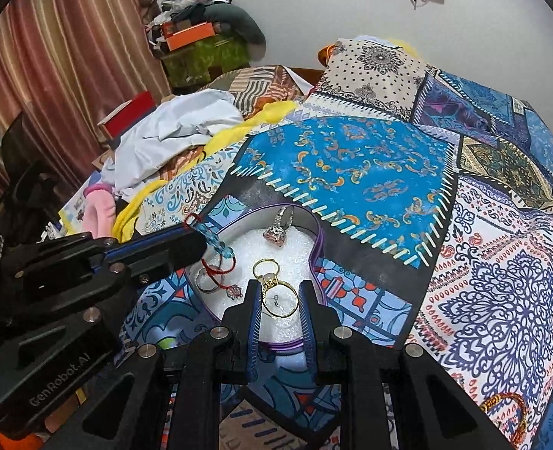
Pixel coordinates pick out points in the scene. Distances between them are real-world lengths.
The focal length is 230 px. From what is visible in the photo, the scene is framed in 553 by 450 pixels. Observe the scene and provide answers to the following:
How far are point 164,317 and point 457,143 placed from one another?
44.0 cm

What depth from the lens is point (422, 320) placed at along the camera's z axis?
0.441ft

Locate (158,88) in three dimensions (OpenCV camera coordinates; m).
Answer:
(-0.837, -0.974, 1.314)

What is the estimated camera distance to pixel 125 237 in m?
0.439

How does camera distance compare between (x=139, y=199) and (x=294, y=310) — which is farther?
(x=139, y=199)

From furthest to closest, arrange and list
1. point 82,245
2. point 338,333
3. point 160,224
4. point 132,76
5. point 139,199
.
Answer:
point 132,76 > point 139,199 > point 160,224 > point 82,245 > point 338,333

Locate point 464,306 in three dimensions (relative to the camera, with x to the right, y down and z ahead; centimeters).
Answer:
(13.5, 5.8, 12.1)

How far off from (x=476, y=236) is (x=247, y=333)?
218 mm

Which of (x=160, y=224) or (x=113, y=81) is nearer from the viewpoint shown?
(x=160, y=224)

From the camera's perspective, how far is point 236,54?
4.122 ft

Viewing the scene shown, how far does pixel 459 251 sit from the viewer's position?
0.161 m

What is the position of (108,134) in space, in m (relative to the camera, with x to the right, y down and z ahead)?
(-0.752, -0.410, 0.796)

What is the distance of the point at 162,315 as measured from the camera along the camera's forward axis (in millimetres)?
166

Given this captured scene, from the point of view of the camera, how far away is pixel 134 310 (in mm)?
175

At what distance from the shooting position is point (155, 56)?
3.742 feet

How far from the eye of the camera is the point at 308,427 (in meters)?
0.095

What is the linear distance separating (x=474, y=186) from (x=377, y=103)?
0.954 feet

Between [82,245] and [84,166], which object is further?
[84,166]

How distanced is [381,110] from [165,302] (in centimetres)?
46.8

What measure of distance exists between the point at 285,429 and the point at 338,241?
146mm

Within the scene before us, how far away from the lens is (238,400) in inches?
4.61

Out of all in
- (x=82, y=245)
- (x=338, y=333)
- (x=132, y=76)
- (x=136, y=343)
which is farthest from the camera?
(x=132, y=76)

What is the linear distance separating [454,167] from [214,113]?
0.699 m
